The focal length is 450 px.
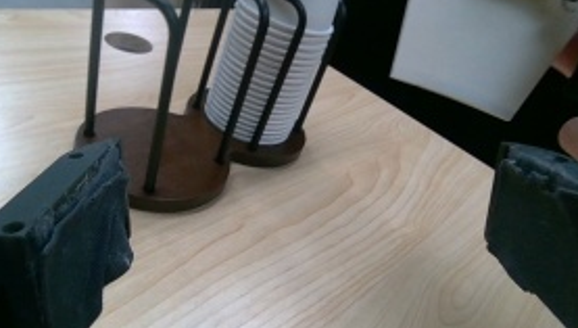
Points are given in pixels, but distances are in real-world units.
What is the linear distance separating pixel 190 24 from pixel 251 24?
0.937 ft

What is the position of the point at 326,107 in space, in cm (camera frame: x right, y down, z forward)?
(4.1, -6.2, 50.2)

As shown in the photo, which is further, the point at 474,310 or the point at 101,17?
the point at 474,310

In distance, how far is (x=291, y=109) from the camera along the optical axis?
0.357 m

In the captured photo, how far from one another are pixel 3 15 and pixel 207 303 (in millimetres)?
364

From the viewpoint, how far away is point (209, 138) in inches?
13.56

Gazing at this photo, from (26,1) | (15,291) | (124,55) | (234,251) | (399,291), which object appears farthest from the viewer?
(26,1)

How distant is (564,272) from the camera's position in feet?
0.271

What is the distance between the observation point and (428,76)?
0.194 meters

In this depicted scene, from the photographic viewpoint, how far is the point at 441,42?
18.8cm

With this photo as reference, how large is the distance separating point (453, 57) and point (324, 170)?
0.699ft

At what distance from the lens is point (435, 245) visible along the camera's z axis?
35.8 centimetres

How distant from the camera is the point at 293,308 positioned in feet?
0.846

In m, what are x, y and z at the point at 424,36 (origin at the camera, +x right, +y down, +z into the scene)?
(0.055, -0.052, 0.189)

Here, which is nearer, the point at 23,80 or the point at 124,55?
the point at 23,80

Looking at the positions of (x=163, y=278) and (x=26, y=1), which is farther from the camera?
(x=26, y=1)

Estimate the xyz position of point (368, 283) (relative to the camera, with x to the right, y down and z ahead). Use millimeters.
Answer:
(51, 77, 296)

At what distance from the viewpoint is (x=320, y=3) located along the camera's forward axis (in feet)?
1.022

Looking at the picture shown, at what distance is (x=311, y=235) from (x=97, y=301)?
238 millimetres

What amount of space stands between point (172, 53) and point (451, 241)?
0.878 ft

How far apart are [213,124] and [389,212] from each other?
0.521 ft

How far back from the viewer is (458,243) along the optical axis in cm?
37.1

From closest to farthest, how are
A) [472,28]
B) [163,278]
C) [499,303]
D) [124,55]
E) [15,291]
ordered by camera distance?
[15,291] → [472,28] → [163,278] → [499,303] → [124,55]
